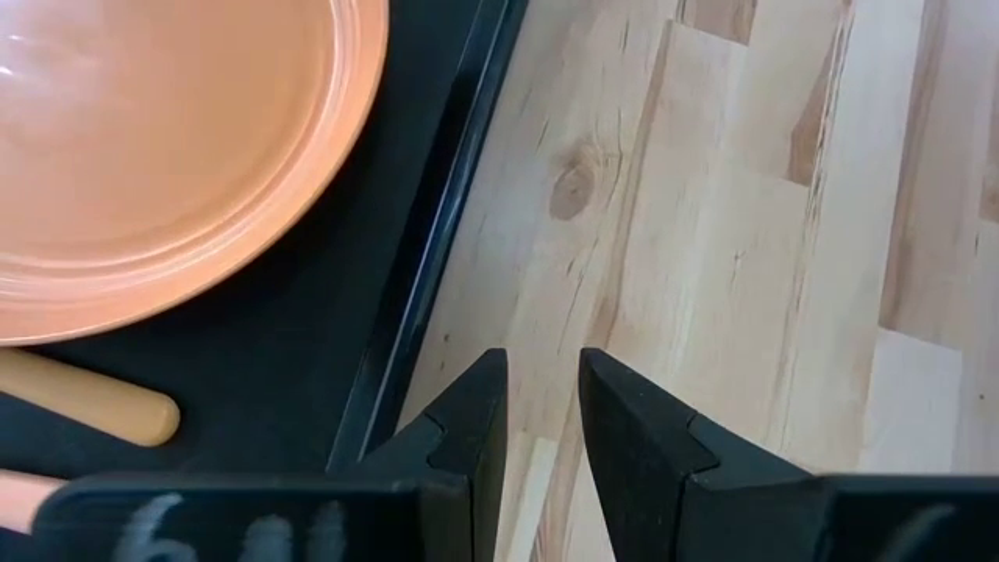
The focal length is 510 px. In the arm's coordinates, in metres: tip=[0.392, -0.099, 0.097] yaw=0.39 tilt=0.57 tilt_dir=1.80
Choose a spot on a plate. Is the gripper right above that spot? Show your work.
Plate: at (184, 103)
Where the gripper would land: (504, 383)
Offset right in the picture: about -0.136 m
Offset up in the picture: about 0.116 m
Picture right, in the arm's axes = (cos(yaw), sin(yaw)) = (cos(0.39), sin(0.39)) = (0.925, 0.380)
Picture up, in the arm's axes = (-sin(yaw), cos(yaw)) = (-0.380, 0.925)
Move = offset right * picture right + offset up * picture up = -0.136 * (0.925, 0.380) + 0.116 * (-0.380, 0.925) = (-0.170, 0.056) m
Goal = tip + move = (0.392, -0.099) + (-0.170, 0.056) = (0.222, -0.043) m
Length of the move = sqrt((-0.170)^2 + 0.056^2) = 0.179 m
Lined up (within 0.02 m)? 0.179 >= 0.02, so no
